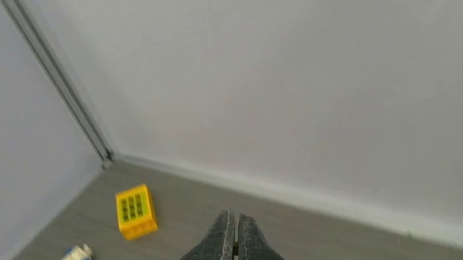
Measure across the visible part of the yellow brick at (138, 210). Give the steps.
Physical size ≈ 7.1 cm
Edges: (118, 218), (153, 206)
Apparent size = sqrt((153 - 118)^2 + (218 - 206)^2) = 37 px
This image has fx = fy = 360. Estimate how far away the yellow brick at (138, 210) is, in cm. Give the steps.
Distance = focal length * physical size / apparent size = 360 * 7.1 / 37 = 69.1 cm
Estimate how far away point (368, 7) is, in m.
0.40
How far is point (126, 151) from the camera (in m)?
0.90
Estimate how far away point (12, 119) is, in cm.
73.2
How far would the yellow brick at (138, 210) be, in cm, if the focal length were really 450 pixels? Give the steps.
Distance = focal length * physical size / apparent size = 450 * 7.1 / 37 = 86.4 cm
